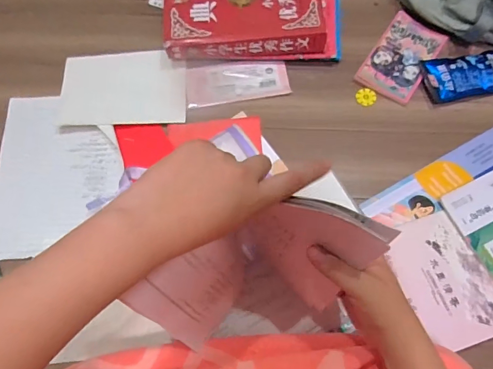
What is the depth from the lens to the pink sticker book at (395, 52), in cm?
62.6
